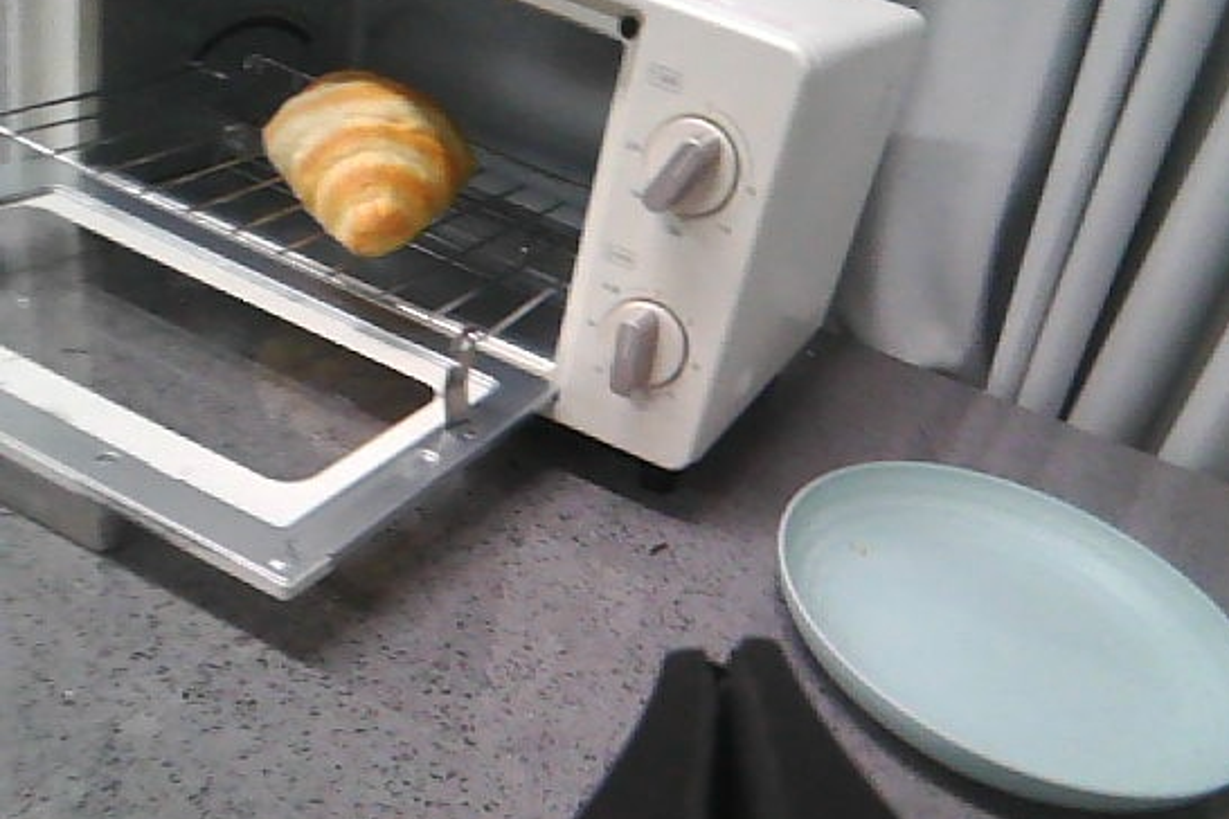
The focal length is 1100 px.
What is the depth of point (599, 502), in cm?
46.8
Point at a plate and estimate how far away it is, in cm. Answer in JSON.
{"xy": [1007, 631], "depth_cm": 45.6}
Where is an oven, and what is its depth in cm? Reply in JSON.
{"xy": [237, 385], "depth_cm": 47.2}
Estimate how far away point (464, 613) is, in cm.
38.7
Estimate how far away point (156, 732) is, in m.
0.312
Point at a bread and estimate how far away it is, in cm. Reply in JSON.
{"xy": [368, 149], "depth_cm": 44.8}
